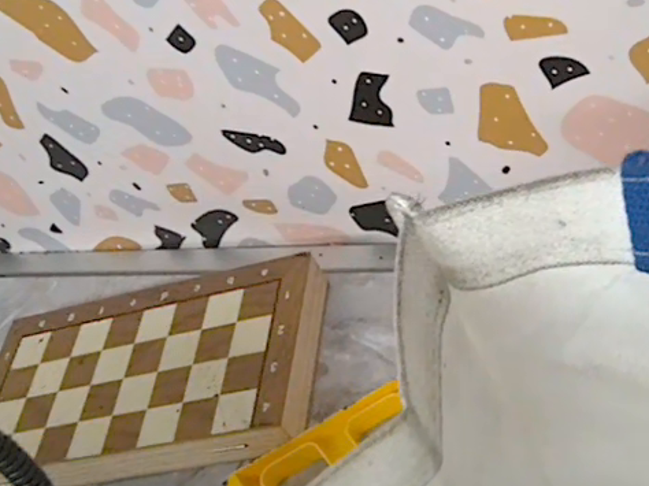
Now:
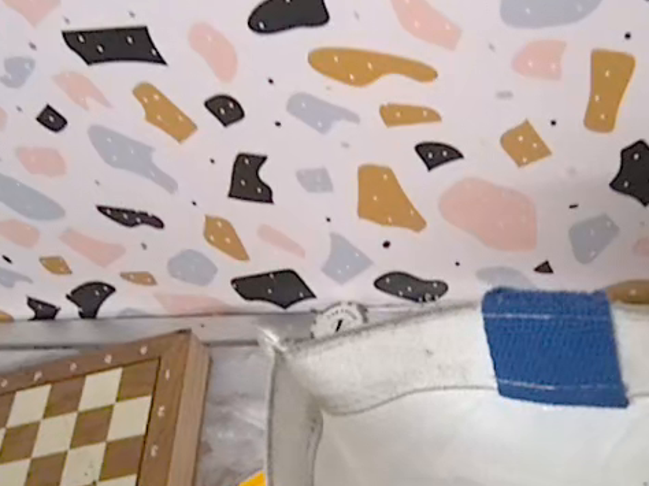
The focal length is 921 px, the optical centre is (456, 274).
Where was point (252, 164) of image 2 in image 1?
[373, 84]
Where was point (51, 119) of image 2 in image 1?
[180, 40]
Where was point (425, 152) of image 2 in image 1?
[549, 68]
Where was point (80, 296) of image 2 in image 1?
[203, 224]
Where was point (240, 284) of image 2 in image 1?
[358, 212]
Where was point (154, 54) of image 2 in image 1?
out of view
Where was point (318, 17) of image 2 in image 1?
out of view
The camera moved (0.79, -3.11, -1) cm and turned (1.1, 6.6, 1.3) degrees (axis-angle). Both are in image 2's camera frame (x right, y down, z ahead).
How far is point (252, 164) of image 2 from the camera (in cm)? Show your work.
Match in image 1: (373, 84)
Lens distortion: small, but non-square pixels can throw off triangulation
Depth: about 54.2 cm
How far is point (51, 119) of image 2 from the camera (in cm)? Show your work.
Match in image 1: (180, 40)
Lens distortion: small, but non-square pixels can throw off triangulation
Depth: about 54.3 cm
